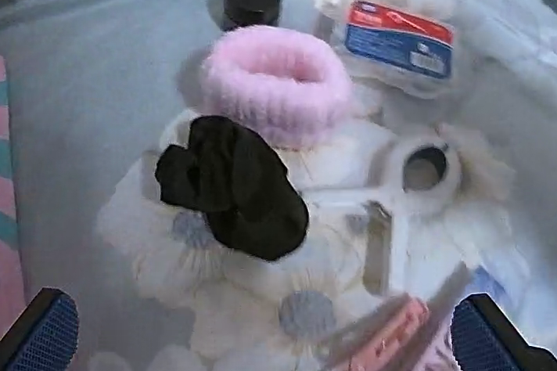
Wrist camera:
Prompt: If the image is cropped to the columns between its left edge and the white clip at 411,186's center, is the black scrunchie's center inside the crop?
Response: yes

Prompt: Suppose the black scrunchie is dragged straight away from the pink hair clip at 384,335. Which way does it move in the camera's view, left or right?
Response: left

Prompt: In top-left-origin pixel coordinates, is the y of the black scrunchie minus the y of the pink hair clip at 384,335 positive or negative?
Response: negative

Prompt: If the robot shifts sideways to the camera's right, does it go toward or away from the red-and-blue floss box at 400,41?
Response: toward

